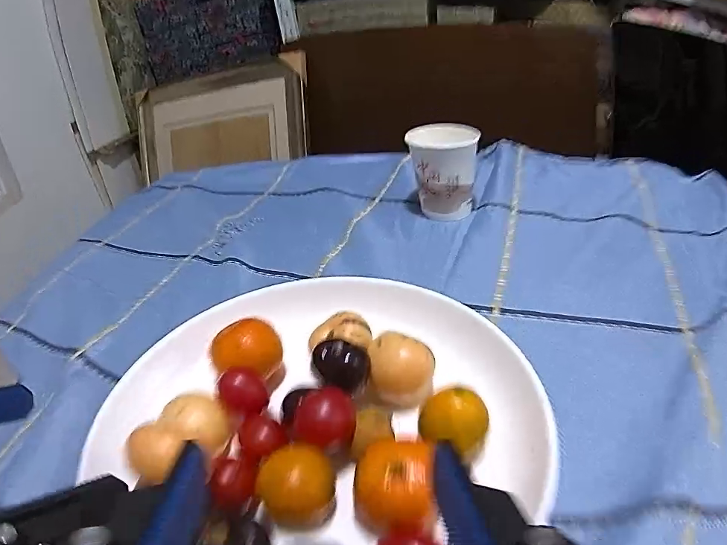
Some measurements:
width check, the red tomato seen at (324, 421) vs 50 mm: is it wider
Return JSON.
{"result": false}
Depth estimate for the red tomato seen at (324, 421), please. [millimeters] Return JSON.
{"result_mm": 216}
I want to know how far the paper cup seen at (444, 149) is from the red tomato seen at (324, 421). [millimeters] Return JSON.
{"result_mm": 291}
